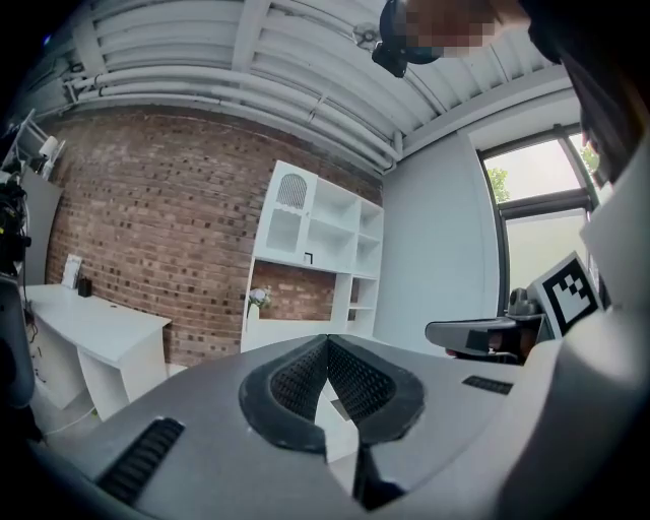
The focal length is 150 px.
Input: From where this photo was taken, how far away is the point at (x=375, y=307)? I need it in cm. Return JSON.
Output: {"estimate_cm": 119.1}
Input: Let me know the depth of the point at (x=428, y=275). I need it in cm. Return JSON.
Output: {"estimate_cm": 115.5}
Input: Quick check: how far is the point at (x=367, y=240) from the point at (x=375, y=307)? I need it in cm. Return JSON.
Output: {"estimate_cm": 56.1}
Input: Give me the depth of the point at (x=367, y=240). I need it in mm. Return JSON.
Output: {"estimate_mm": 1258}
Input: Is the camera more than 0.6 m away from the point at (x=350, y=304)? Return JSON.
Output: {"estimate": true}
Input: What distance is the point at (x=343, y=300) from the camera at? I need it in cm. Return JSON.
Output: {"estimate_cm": 113.3}
